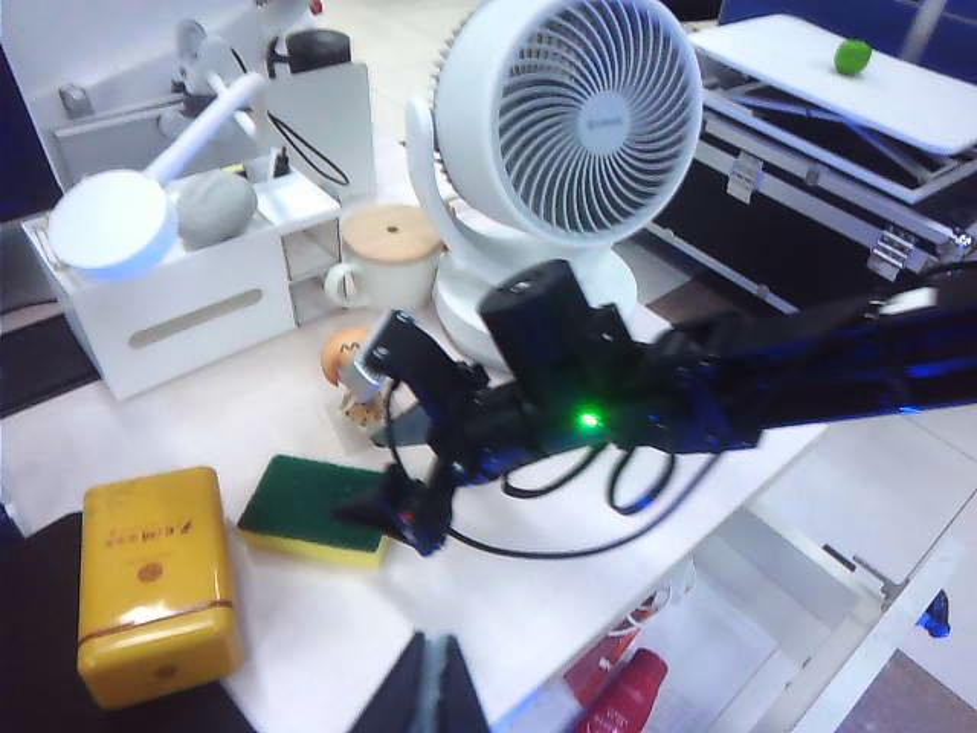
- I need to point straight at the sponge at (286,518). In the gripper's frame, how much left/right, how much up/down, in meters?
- 0.151 meters left; 0.261 meters down
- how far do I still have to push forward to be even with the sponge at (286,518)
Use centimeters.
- 32.3 centimeters
